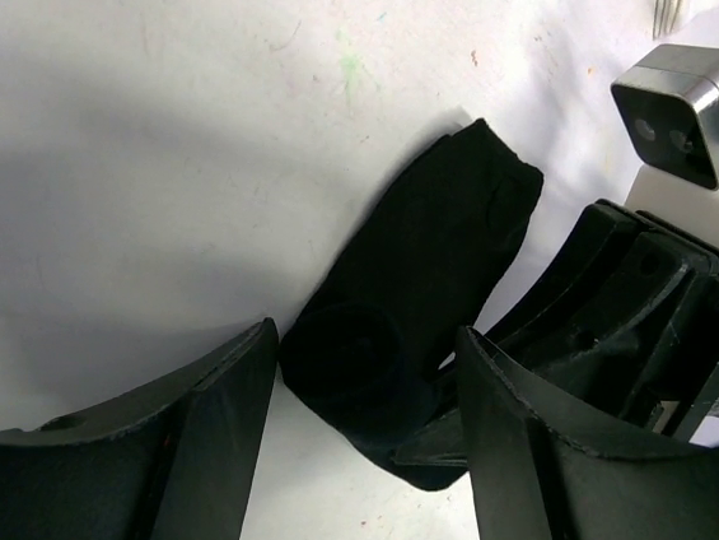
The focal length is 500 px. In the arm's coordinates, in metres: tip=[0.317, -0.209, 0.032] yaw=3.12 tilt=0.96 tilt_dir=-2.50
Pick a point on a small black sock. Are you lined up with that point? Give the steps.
Small black sock: at (365, 348)
Spot straight below the gripper: (326, 319)
Offset right in the image ≈ 0.008 m
Offset up in the image ≈ -0.011 m
Image right, in the arm's axes = (cos(yaw), sin(yaw)) = (cos(3.12), sin(3.12)) = (-1.000, 0.022)
Image up, in the arm's axes = (-sin(yaw), cos(yaw)) = (-0.022, -1.000)
Move = offset right × image right + offset up × image up = 0.008 × (-1.000, 0.022) + (-0.011) × (-0.022, -1.000) = (-0.008, 0.011) m
Target = tip + move = (0.317, -0.209) + (-0.008, 0.011) = (0.309, -0.198) m
Length of the move = √((-0.008)² + 0.011²) = 0.014 m
Lined up (within 0.02 m)? 0.014 < 0.02, so yes
